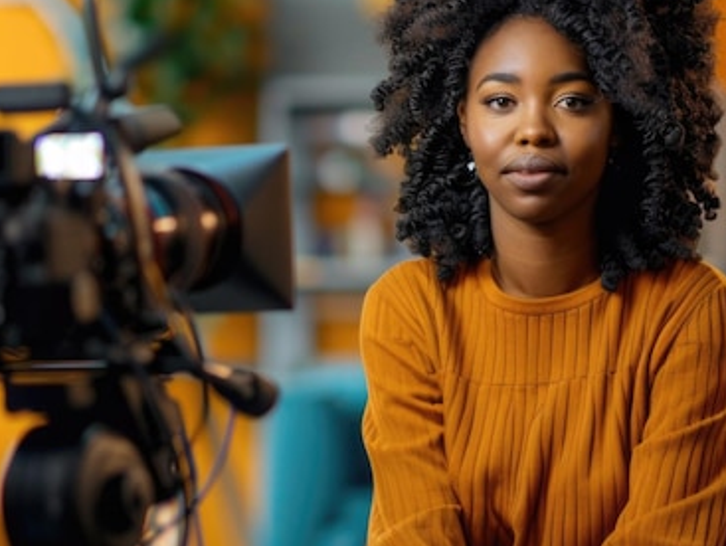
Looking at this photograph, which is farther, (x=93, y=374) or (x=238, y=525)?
(x=238, y=525)

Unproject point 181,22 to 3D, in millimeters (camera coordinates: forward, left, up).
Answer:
(4523, 507, 697)

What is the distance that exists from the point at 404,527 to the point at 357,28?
11.9 ft

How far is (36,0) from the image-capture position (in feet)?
15.2

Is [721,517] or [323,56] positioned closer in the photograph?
[721,517]

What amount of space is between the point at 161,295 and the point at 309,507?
2.66m

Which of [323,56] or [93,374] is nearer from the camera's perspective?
[93,374]

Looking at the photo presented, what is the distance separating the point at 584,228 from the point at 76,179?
0.53 meters

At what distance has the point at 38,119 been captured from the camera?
450cm

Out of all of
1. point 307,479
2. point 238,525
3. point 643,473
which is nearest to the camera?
point 643,473

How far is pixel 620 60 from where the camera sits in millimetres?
1406

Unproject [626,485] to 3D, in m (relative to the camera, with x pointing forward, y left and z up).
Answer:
(1.43, -0.23, -0.19)

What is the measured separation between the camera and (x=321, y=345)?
4.81m

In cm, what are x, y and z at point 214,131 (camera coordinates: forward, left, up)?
(478, 44, 42)

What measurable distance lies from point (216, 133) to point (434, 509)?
343cm

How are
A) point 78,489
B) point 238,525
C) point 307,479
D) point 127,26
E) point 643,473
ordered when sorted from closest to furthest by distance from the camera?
point 78,489
point 643,473
point 238,525
point 307,479
point 127,26

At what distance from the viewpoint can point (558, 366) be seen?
1453mm

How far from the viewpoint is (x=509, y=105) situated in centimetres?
144

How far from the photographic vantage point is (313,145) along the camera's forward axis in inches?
190

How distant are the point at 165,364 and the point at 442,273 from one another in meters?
0.42

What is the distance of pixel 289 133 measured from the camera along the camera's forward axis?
4748 mm

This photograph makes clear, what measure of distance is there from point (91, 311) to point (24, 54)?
3.72 m

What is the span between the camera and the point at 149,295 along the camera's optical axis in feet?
3.74
